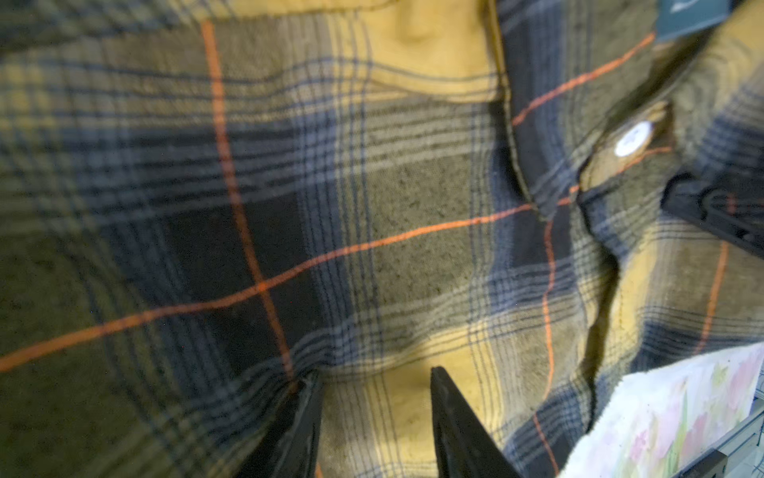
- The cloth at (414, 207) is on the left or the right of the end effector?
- right
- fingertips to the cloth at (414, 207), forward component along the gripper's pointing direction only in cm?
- ~2.2 centimetres
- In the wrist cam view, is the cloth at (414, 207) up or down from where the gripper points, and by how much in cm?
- up 5.4 centimetres
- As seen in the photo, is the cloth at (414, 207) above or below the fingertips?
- above
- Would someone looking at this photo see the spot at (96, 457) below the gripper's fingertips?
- yes
